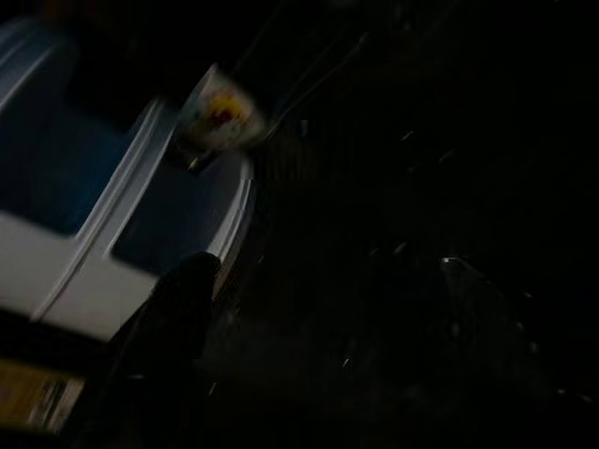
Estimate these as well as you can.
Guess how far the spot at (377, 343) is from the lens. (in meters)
~0.175 meters

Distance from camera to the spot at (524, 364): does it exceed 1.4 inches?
yes

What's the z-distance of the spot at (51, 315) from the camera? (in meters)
~0.316 meters

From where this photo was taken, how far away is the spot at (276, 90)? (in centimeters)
~48.6 centimeters

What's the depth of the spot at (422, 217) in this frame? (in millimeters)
~191 millimeters

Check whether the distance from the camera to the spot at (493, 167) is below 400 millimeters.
yes

